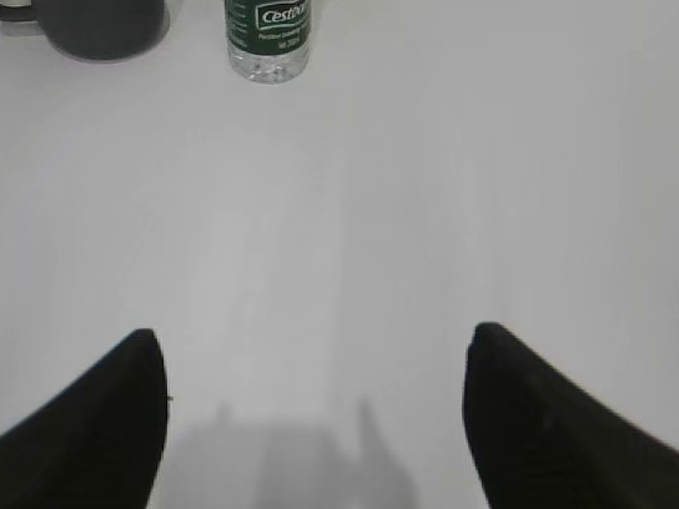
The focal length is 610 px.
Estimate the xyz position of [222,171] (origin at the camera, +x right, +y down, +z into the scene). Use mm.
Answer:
(-71, -50, 368)

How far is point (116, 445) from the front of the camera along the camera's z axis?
0.092 m

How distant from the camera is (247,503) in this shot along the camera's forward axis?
0.264 metres

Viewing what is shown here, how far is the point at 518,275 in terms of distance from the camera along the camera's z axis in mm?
335

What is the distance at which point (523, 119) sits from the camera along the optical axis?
15.86 inches

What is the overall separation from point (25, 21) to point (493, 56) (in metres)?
0.324

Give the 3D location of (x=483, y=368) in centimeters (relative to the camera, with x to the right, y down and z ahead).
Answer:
(2.6, 2.0, 11.0)

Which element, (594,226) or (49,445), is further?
(594,226)

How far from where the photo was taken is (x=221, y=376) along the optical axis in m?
0.295

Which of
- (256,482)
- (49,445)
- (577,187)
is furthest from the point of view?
(577,187)

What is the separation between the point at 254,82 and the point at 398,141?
108mm

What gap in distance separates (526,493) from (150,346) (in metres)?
0.066

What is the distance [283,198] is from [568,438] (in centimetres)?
28.9

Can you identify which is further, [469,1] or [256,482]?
[469,1]

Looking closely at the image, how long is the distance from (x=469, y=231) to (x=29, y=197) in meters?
0.253

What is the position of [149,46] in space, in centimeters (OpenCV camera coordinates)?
(-13.4, -14.6, 42.8)

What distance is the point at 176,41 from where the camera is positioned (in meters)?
0.433

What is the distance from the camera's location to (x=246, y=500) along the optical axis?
0.264 metres

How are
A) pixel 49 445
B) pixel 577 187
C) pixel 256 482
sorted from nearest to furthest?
pixel 49 445 < pixel 256 482 < pixel 577 187

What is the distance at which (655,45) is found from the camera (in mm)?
450

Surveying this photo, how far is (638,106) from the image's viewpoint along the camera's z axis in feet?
1.355

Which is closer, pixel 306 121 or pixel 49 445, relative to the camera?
pixel 49 445

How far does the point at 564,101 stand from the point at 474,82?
0.060m
